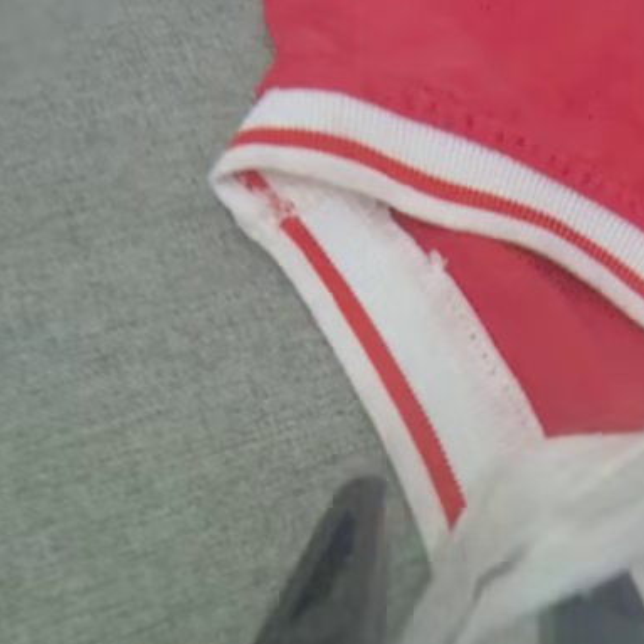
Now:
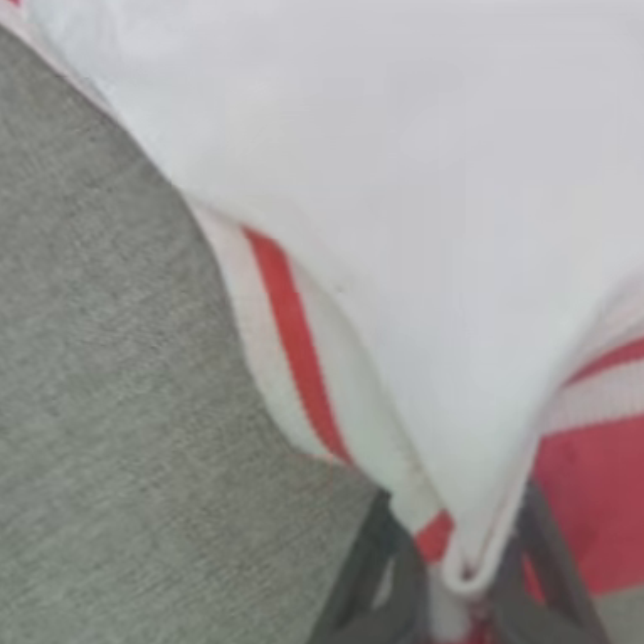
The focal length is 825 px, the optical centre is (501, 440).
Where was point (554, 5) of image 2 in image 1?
out of view
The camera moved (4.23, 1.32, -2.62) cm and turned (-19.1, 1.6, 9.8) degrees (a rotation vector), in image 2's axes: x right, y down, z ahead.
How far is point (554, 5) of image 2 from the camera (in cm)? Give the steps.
In image 1: out of view, so can't triangulate
Estimated depth ≈ 13.9 cm
